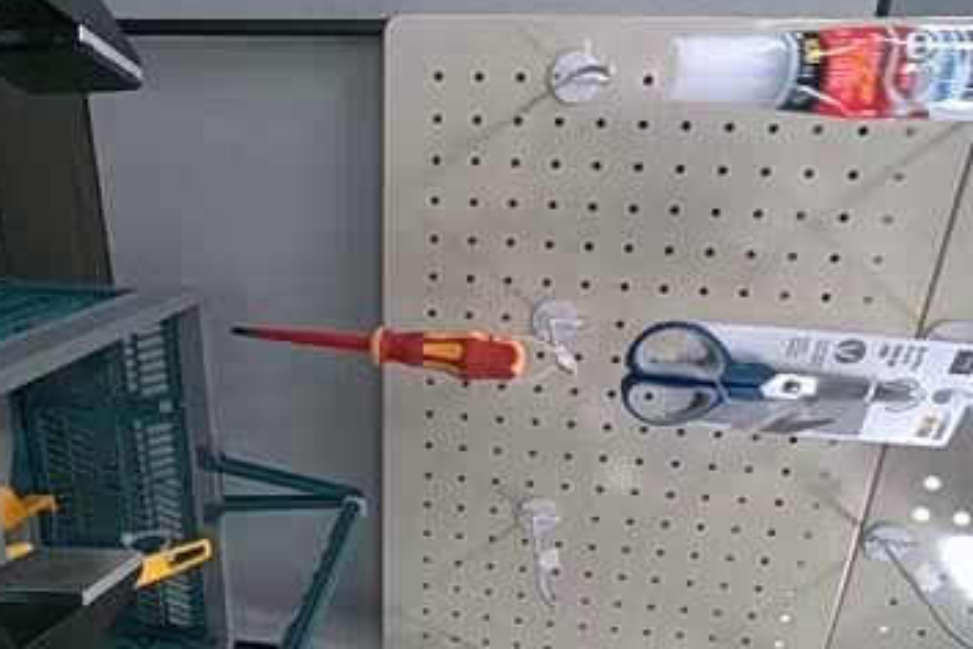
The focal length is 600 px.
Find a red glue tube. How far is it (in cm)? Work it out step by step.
Position in the image: (869, 72)
Opposite edges: (842, 28), (842, 116)
Apparent size = 116 - 28 = 88 px
Real size ≈ 4.1 cm
Distance = focal length * real size / apparent size = 600 * 4.1 / 88 = 28.0 cm
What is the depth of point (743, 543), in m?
0.498
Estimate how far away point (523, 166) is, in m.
0.431
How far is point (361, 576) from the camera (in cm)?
59.9
